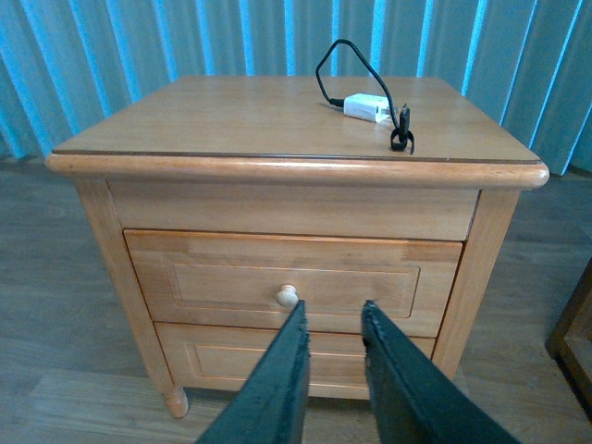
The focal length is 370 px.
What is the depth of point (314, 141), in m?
0.370
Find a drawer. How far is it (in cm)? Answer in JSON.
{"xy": [294, 282], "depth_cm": 42.7}
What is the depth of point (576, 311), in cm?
67.6
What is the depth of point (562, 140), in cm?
137.8
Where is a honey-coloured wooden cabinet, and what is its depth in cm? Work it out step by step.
Position in the image: (296, 194)
Edges: (103, 255), (513, 214)
Size in pixels = sqrt((513 - 103)^2 + (255 - 214)^2) = 412 px
Actual size ≈ 44.6 cm
Depth = focal length * actual size / size in pixels = 370 * 44.6 / 412 = 40.1 cm
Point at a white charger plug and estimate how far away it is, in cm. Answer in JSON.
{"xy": [367, 108], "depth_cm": 42.8}
